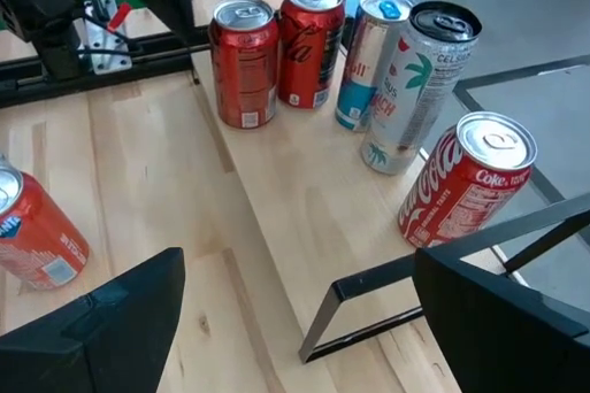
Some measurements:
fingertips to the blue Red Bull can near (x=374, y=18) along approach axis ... 26 centimeters.
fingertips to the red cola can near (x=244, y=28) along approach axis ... 26 centimeters.
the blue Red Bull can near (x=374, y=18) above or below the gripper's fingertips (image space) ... Above.
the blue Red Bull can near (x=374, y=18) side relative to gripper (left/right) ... Right.
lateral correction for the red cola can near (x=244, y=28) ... Left 4 centimeters.
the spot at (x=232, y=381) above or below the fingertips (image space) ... Below.
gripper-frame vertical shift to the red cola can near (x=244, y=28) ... Up 8 centimeters.
